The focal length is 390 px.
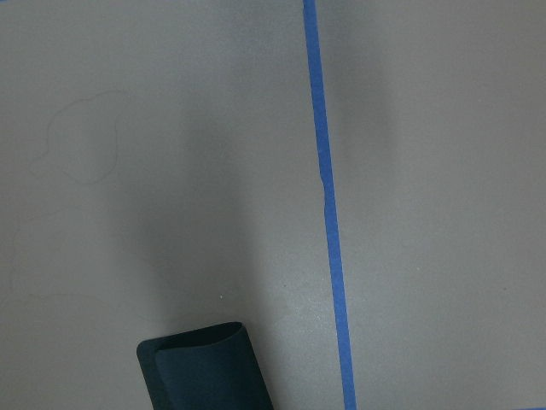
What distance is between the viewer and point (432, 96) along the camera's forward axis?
306mm

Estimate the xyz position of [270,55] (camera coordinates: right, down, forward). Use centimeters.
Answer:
(-0.2, -11.7, 31.1)

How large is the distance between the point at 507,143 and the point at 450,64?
76 mm

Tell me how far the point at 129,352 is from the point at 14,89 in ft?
0.80

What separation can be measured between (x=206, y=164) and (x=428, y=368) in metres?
0.25

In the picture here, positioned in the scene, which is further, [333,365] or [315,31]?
[333,365]

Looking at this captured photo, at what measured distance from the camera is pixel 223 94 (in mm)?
316

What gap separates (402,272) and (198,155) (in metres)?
0.19

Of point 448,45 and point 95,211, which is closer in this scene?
point 448,45

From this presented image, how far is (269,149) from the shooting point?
0.32 m

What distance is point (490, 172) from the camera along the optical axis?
309 mm

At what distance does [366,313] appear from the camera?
327mm

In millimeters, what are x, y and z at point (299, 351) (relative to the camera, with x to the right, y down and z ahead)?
(23, 125, 334)

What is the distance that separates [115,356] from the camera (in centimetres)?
34.5

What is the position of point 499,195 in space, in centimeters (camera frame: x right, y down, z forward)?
(17.9, -0.7, 31.1)

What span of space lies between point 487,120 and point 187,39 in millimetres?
244

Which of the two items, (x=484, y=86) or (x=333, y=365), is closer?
(x=484, y=86)

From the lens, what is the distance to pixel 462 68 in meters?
0.30

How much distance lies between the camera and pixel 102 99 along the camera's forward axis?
32.3cm

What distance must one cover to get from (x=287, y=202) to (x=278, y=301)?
8.5 cm

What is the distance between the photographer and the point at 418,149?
1.020 ft
